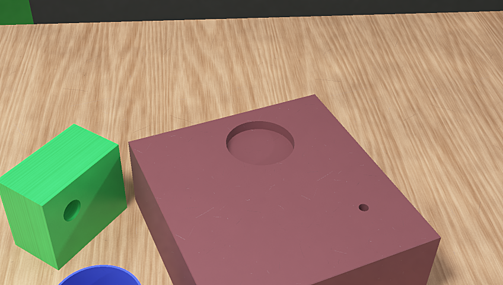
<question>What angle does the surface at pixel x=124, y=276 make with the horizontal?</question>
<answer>90 degrees</answer>
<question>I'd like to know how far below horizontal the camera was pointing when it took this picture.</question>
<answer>40 degrees</answer>
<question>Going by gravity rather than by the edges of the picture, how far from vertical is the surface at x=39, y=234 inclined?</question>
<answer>0 degrees</answer>
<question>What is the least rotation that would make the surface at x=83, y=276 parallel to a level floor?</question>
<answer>90 degrees</answer>
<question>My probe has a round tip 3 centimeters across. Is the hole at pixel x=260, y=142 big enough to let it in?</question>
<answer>Yes</answer>
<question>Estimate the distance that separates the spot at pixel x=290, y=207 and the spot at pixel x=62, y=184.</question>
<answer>15 centimeters</answer>
